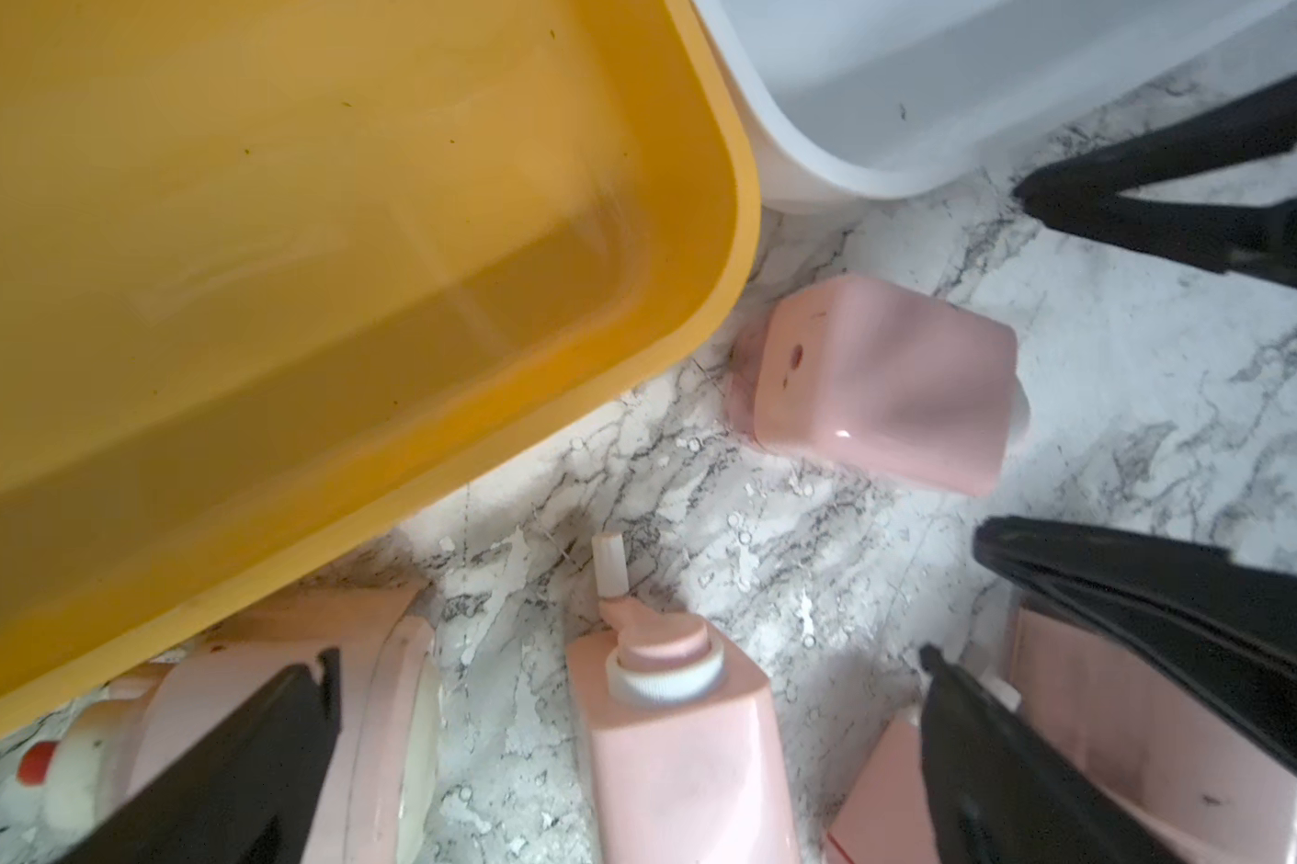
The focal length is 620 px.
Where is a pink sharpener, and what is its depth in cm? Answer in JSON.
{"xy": [685, 756], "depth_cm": 15.6}
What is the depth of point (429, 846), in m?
0.215
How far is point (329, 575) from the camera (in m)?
0.219
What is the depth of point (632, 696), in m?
0.165
